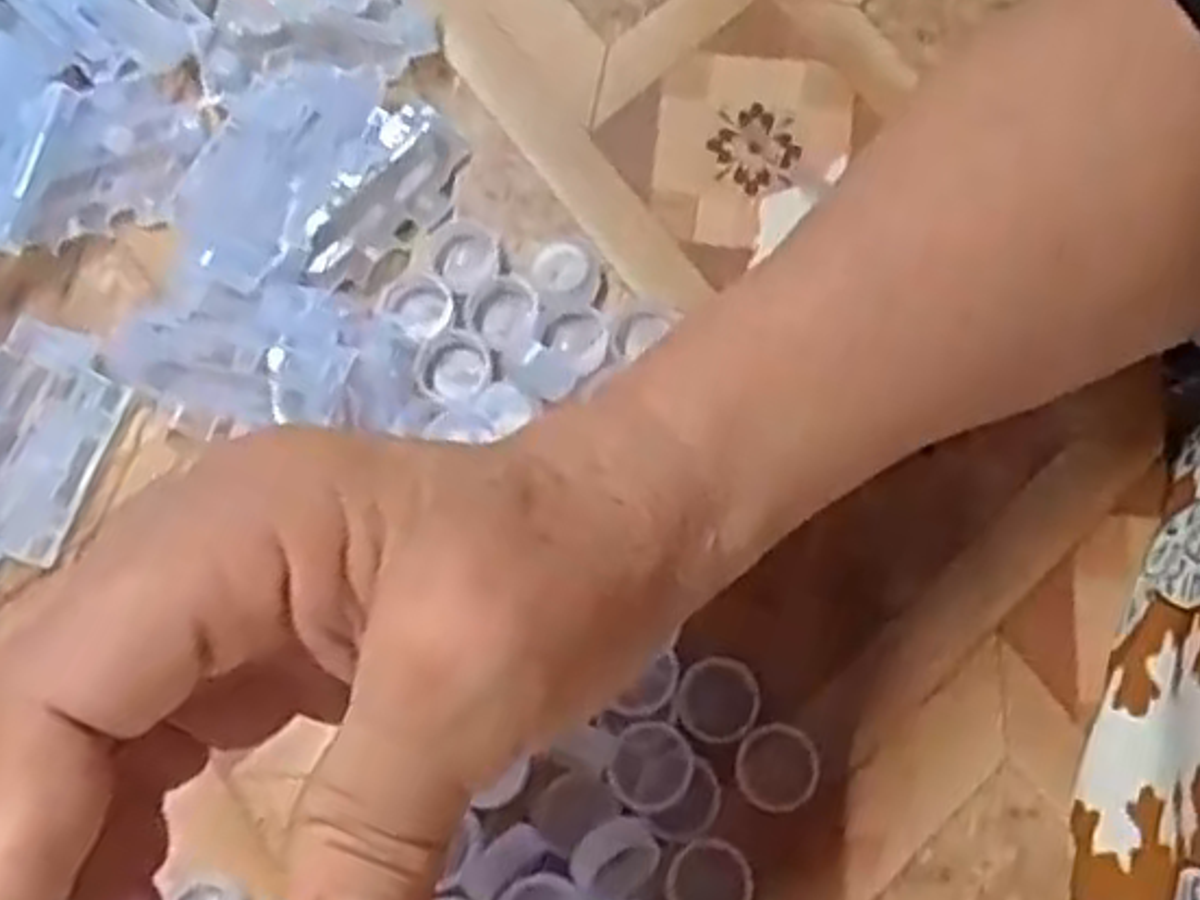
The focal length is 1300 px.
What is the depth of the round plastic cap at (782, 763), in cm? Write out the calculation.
Endpoints: (777, 722), (777, 815)
True size ≈ 2.2 cm
Size in pixels = 815 - 722 = 93 px
Distance = focal length · true size / size in pixels = 1300 · 2.2 / 93 = 30.8 cm
